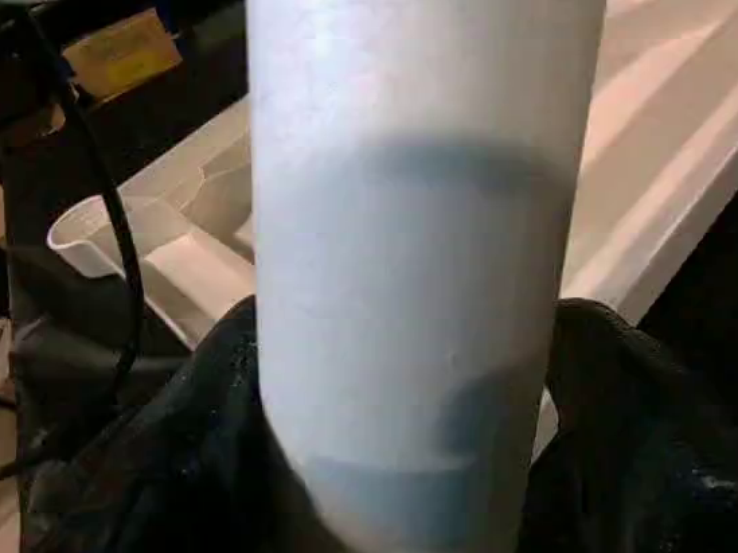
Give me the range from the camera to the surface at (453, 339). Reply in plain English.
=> The surface at (453, 339) is at a depth of 6.3 centimeters.
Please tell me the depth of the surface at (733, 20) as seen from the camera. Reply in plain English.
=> The photo places the surface at (733, 20) at a depth of 34.0 centimeters.
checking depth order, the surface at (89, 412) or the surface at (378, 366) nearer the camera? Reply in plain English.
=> Comparing how far the surface at (89, 412) and the surface at (378, 366) are from the camera, the nearer is the surface at (378, 366).
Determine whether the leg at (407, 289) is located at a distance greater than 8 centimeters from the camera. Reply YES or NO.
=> NO
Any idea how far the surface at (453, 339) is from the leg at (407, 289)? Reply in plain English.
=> From the surface at (453, 339) to the leg at (407, 289) it is 0.8 centimeters.
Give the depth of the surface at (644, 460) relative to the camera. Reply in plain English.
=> Relative to the camera, the surface at (644, 460) sits at a depth of 6.6 centimeters.
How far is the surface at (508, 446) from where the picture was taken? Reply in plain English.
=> The surface at (508, 446) is at a depth of 7.3 centimeters.
